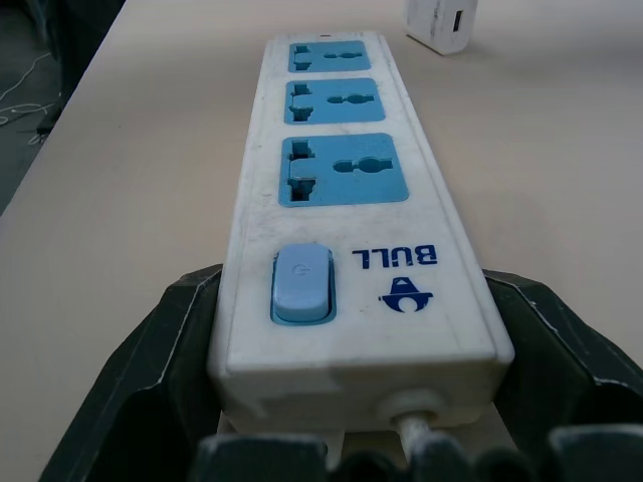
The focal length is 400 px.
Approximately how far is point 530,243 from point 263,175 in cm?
8.6

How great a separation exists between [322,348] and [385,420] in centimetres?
2.3

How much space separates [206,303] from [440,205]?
0.057 meters

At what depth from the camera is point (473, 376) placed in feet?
0.228

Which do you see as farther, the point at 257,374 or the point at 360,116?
the point at 360,116

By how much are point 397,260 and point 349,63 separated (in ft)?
0.364

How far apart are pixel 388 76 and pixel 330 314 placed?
112 mm

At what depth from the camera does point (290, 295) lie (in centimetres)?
7.3

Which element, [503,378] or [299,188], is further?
[299,188]

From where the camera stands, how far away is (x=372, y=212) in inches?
3.61

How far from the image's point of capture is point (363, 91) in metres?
0.141

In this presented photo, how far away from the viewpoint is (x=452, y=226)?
87 mm

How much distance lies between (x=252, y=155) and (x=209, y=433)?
7.4cm

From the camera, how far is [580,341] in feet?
0.202

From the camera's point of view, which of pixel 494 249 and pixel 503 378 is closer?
pixel 503 378

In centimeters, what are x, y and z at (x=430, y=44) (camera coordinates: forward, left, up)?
(22.8, -6.6, 11.4)

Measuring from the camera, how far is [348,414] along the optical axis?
7.7 cm

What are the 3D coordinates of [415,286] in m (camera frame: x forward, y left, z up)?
(0.076, -0.019, -0.009)

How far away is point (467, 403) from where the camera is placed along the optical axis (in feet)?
0.247

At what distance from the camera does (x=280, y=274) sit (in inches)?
3.01

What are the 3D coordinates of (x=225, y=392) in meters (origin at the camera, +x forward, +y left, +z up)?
(0.070, 0.016, -0.026)
